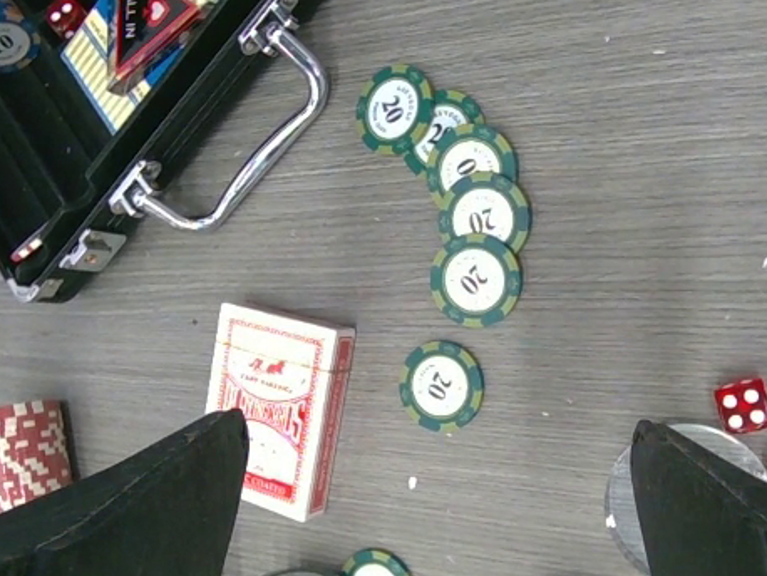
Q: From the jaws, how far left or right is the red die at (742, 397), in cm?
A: right 10.8cm
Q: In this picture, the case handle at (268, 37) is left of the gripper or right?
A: left
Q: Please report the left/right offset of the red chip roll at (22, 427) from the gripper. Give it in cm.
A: left 22.8cm
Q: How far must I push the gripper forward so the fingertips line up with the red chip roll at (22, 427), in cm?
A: approximately 13.4cm
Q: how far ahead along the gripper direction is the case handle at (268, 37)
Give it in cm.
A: approximately 22.5cm
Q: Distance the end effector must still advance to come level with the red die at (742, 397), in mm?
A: approximately 71mm
